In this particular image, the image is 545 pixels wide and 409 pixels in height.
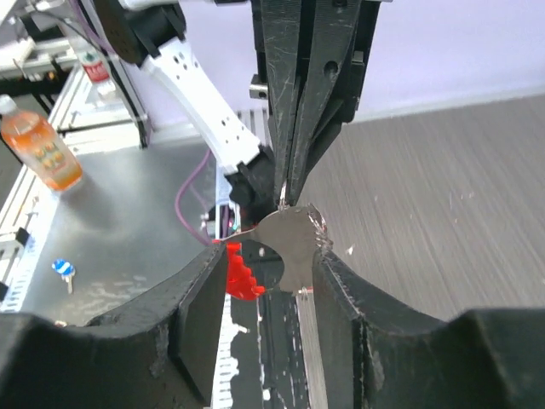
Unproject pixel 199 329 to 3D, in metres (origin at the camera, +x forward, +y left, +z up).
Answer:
(0.094, 0.019, -0.032)

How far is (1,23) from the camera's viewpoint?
17.69 inches

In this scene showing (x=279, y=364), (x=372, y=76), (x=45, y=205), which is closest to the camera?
(x=279, y=364)

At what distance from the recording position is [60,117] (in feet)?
3.17

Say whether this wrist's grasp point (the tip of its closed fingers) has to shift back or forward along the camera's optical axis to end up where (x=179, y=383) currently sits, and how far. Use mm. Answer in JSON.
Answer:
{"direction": "back", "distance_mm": 75}

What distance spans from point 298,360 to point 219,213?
0.30m

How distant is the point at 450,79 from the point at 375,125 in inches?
9.06

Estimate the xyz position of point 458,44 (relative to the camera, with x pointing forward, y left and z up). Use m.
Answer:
(0.779, -0.397, 0.341)

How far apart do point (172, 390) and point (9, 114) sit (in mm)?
773

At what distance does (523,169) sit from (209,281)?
2.420ft

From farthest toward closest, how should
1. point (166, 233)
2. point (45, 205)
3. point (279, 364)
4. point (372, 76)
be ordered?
point (372, 76)
point (45, 205)
point (166, 233)
point (279, 364)

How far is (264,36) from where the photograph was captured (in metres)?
0.20

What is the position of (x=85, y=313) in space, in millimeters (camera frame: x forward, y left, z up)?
(592, 302, -177)

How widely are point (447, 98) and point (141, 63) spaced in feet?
2.35

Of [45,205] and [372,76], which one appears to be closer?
[45,205]

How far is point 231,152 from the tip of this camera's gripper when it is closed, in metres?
0.40

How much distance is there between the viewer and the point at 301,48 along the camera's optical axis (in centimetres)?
20.4

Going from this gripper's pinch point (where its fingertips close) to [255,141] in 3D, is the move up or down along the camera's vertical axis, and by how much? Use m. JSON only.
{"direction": "up", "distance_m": 0.114}

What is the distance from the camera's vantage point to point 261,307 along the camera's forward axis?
0.56m

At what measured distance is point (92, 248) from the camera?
677 millimetres

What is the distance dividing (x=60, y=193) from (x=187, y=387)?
821mm

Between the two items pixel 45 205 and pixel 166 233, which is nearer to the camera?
pixel 166 233

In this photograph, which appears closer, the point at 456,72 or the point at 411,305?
the point at 411,305

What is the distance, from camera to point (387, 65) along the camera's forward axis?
31.68 inches

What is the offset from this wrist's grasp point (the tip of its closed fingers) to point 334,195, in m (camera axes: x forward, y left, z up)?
(0.535, -0.116, 0.036)

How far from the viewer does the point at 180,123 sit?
0.86 meters

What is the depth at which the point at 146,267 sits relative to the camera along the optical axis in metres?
0.63
